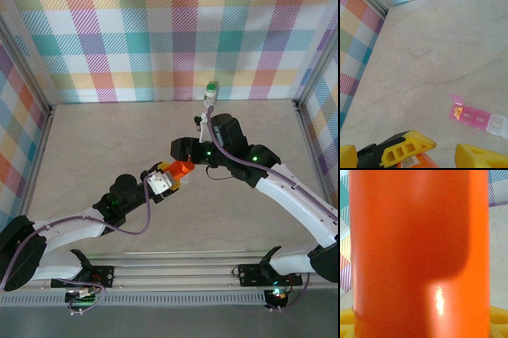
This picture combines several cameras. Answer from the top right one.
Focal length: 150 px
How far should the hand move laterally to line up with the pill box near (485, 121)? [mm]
My estimate is 173 mm to the right.

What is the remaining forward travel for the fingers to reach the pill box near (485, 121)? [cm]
19.6 cm in the pointing direction.

